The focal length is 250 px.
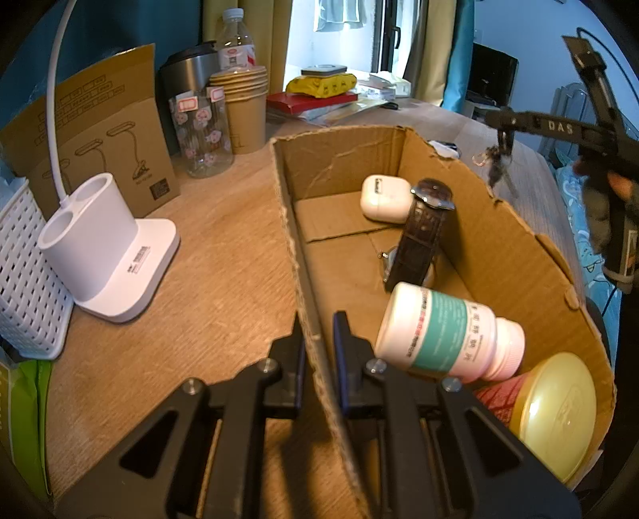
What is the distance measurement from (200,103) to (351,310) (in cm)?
24.1

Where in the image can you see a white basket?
(20, 271)

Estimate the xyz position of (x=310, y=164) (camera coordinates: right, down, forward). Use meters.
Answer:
(-0.006, -0.078, 0.195)

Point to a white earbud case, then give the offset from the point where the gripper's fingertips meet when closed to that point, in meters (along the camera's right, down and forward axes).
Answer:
(385, 198), offset (0.054, -0.081, 0.051)

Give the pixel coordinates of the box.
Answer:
(296, 248)

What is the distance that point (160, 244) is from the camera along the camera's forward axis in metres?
0.168

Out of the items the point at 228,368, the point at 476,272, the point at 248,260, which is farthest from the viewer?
the point at 248,260

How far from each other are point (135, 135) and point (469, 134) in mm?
567

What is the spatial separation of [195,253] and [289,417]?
0.153 m

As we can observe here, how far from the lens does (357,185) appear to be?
0.718 ft

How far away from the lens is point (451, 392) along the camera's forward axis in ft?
0.200

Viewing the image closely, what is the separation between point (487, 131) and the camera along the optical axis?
43.7 centimetres

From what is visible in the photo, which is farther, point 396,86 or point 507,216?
point 396,86

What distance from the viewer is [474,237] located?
0.140 metres

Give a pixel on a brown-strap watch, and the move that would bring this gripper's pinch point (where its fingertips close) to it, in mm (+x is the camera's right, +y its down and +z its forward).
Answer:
(423, 236), offset (57, -46, -9)

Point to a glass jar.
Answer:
(201, 131)

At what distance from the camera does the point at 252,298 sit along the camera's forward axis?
0.503 ft

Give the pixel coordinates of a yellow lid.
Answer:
(555, 412)

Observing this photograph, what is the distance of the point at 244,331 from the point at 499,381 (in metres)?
0.148

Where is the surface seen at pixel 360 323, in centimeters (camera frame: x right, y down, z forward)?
(2.5, 3.9, 14.0)

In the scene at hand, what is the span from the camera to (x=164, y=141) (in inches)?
7.53

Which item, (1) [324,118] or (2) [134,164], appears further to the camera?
(1) [324,118]

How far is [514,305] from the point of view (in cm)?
10.9
